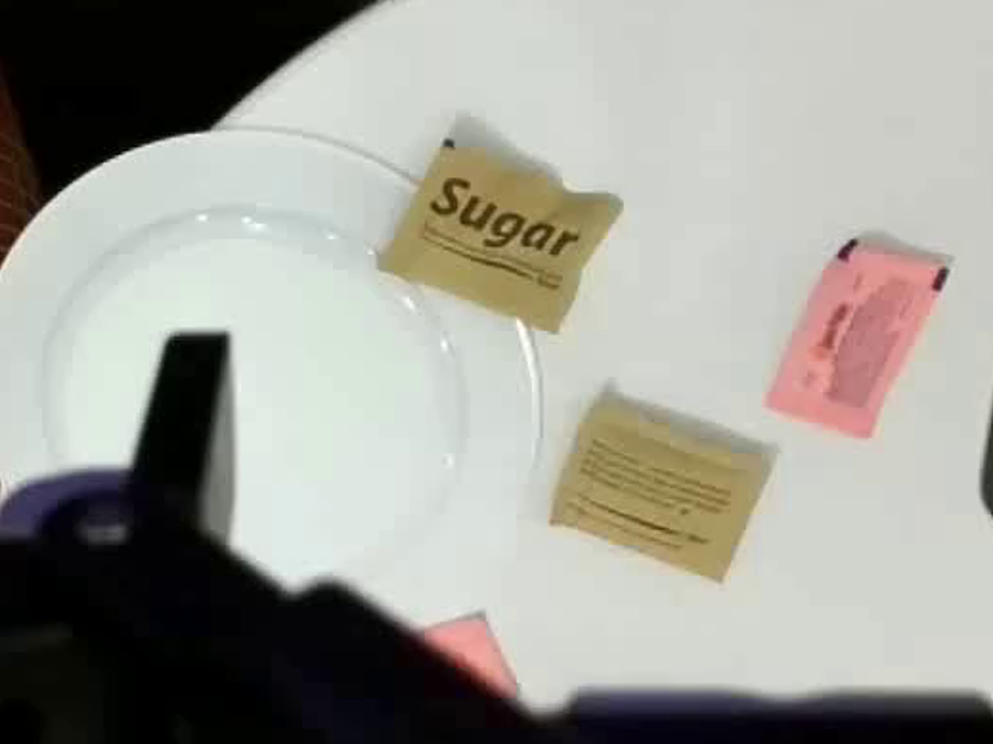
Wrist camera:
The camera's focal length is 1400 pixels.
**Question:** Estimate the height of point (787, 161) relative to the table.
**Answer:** roughly 0.0 inches

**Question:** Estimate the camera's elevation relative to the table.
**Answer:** roughly 16.6 inches

